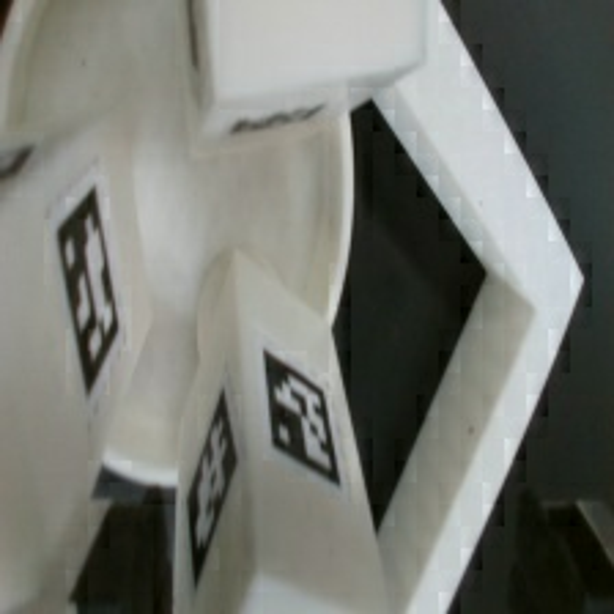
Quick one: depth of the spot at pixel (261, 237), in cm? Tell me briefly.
From the viewpoint of this photo, the spot at pixel (261, 237) is 15.6 cm away.
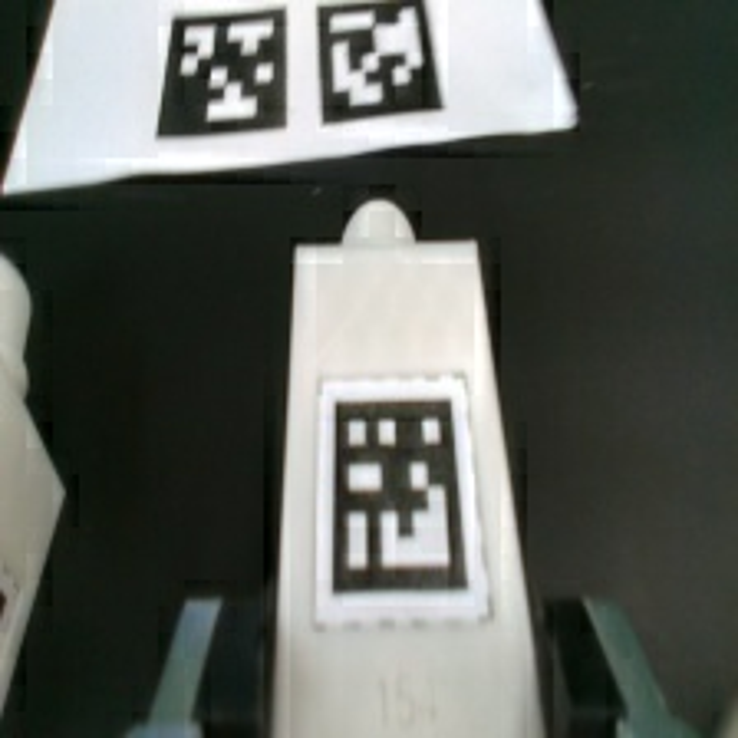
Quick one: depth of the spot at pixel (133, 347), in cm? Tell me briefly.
From the viewpoint of this photo, the spot at pixel (133, 347) is 15.8 cm away.
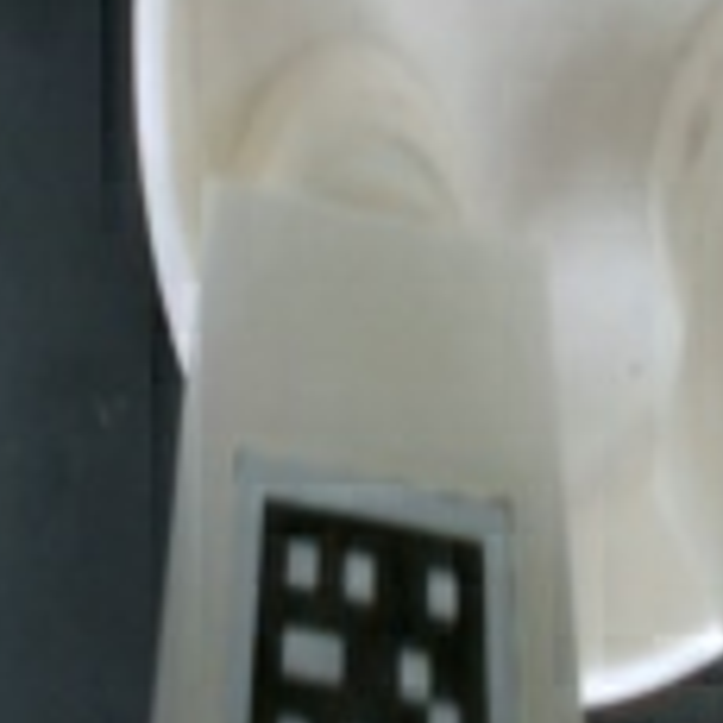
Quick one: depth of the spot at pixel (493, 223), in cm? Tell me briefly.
From the viewpoint of this photo, the spot at pixel (493, 223) is 14.3 cm away.
